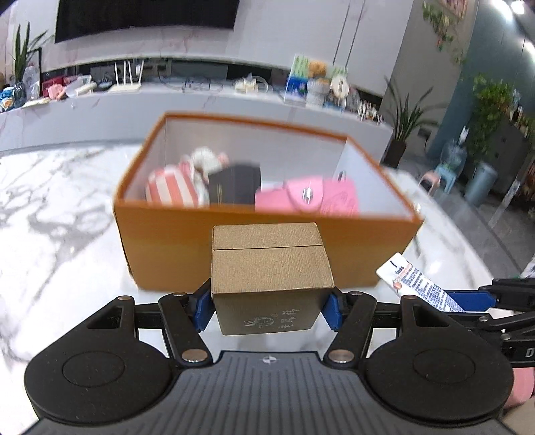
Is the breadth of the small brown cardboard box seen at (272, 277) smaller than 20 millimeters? no
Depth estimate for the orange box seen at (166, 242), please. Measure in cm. It's 18.9 centimeters away.
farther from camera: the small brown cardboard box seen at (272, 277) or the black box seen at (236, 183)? The more distant is the black box.
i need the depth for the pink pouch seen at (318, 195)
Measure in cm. Close to 23.5 centimeters.
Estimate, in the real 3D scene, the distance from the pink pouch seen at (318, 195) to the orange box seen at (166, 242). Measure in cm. Roughly 14.4 centimeters in a straight line.
